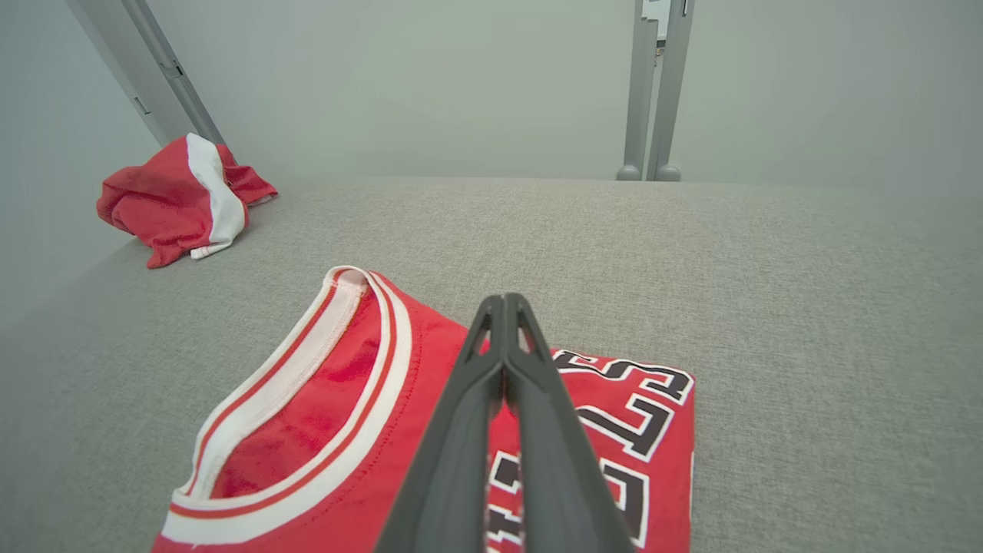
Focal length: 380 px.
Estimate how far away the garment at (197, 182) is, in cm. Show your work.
Physical span ≈ 14.0 cm
Edge pixels: (139, 239), (230, 152)
Apparent span = √((230 - 139)² + (239 - 152)²) = 126 px
Depth = focal length × physical span / apparent span = 380 × 14.0 / 126 = 42.2 cm
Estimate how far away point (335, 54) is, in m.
0.712
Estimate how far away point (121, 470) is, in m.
0.224
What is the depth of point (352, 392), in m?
0.188
